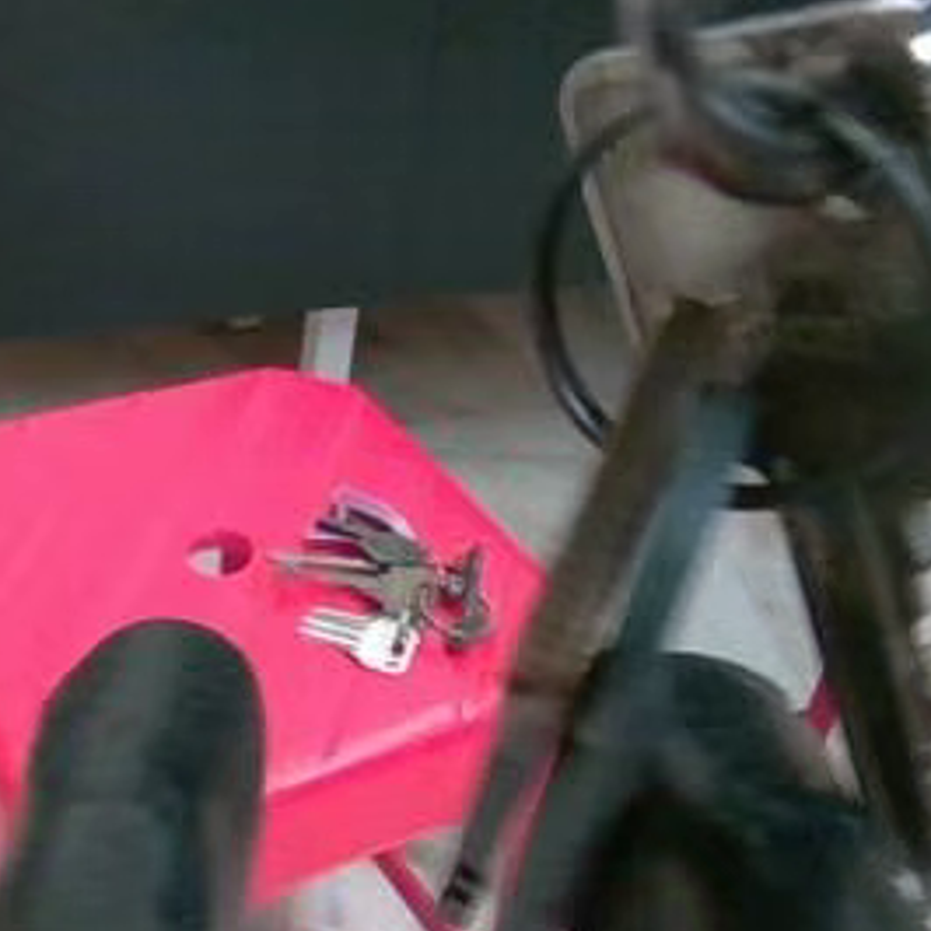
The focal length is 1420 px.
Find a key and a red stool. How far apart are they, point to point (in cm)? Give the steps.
Key: at (383, 638), depth ≈ 57.4 cm
Red stool: at (8, 540), depth ≈ 60.8 cm
Gap across the image ≈ 16.4 cm
Depth gap = 60.8 - 57.4 = 3.4 cm
Total distance = sqrt(gap across the image^2 + depth gap^2) = sqrt(16.4^2 + 3.4^2) = 16.7 cm
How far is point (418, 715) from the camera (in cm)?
54.8
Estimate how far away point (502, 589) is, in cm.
61.0
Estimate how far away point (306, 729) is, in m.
0.538
